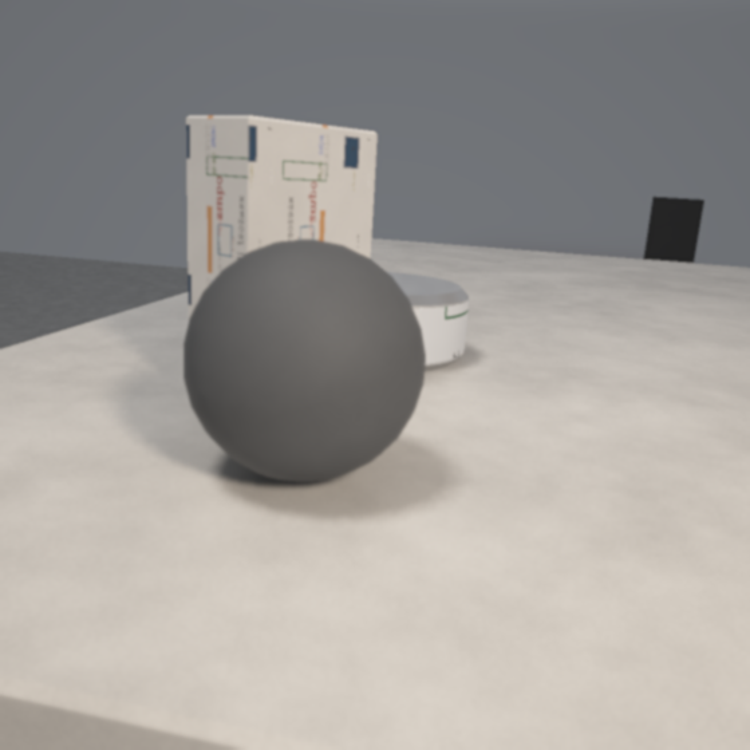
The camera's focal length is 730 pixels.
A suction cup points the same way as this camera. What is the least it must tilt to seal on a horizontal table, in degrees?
Approx. 75°

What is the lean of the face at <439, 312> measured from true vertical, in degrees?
Approx. 1°

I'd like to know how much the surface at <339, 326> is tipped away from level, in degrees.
Approx. 63°

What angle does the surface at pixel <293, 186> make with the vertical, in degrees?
Approx. 0°

